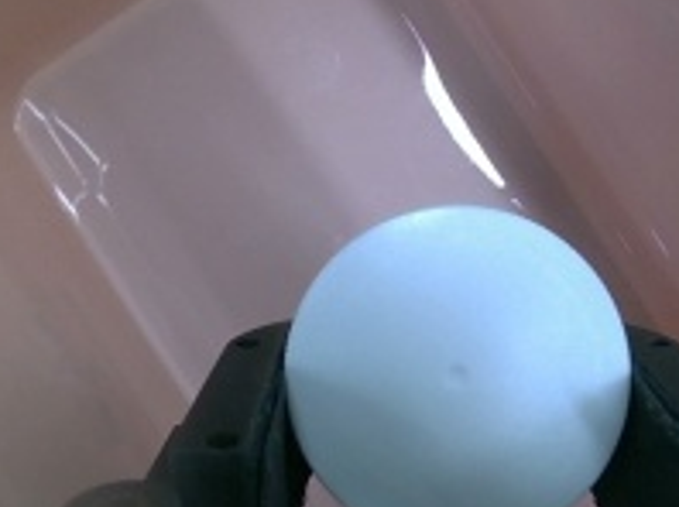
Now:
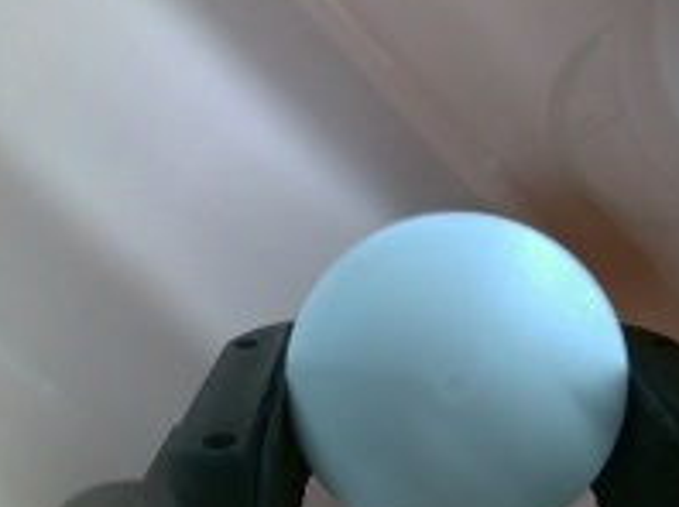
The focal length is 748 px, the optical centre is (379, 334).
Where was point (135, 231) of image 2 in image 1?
[362, 192]
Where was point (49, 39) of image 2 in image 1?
[337, 69]
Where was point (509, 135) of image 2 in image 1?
[605, 174]
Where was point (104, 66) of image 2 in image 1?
[366, 91]
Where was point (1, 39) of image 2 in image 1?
[308, 64]
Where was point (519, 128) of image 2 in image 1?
[612, 171]
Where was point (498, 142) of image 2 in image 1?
[597, 177]
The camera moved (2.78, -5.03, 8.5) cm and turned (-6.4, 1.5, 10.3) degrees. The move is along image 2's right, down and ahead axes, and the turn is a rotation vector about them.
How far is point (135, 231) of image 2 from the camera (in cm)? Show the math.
In image 1: (362, 192)
Lens distortion: small
Without the rotation = (362, 192) rotated by (6.4, -1.5, -10.3) degrees = (308, 111)
Disparity in x = 308 - 135 = 173 px
Pixels from centre = 308 - 379 = -71 px
Depth = (focal length * move right - pixels from centre * move ahead) / disparity = (748 * 2.78 - (-71) * 8.5) / 173 = (2079.44 - (-603.5)) / 173 = 2682.94 / 173 = 15.5 cm
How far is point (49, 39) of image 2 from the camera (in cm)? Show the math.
In image 1: (337, 69)
Lens distortion: small
Without the rotation = (337, 69) rotated by (6.4, -1.5, -10.3) degrees = (258, -15)
Disparity in x = 258 - 49 = 209 px
Pixels from centre = 258 - 379 = -121 px
Depth = (focal length * move right - pixels from centre * move ahead) / disparity = (748 * 2.78 - (-121) * 8.5) / 209 = (2079.44 - (-1028.5)) / 209 = 3107.94 / 209 = 14.9 cm
